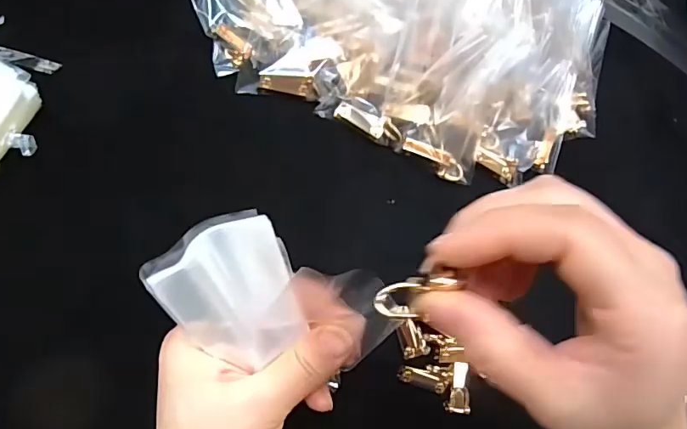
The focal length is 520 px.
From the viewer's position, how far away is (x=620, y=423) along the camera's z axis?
0.461ft

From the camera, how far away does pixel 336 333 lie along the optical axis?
0.700ft

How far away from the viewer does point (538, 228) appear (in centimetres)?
14.1

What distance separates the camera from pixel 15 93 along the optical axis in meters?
0.235

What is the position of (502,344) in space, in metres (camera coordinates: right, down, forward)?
(0.051, 0.039, 0.155)

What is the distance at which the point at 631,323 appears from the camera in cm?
13.1

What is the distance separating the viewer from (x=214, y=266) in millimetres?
200

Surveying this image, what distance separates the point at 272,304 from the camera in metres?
0.218

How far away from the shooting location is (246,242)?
0.206 metres

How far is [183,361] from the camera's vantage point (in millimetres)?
211
